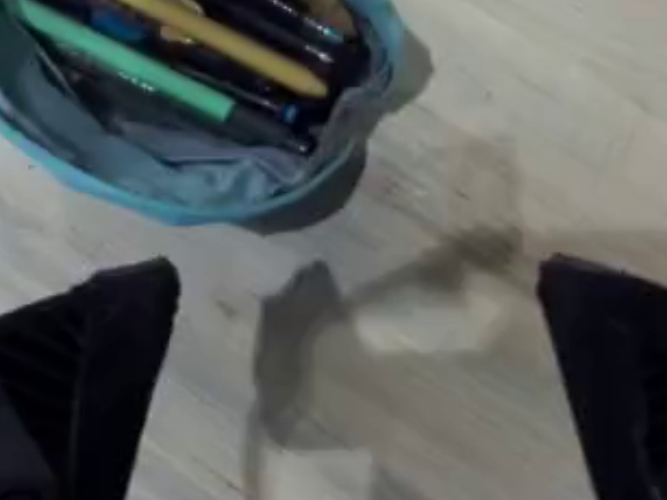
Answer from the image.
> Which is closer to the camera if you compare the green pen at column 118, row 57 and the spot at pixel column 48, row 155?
It's the spot at pixel column 48, row 155.
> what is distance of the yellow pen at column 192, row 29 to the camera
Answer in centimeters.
About 31.4cm from the camera.
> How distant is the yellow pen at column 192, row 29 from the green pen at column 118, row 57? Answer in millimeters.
Roughly 31mm.
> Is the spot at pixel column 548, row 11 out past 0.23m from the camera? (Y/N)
Y
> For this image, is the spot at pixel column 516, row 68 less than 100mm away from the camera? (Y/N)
N
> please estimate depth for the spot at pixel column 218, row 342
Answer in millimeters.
Depth: 348mm.
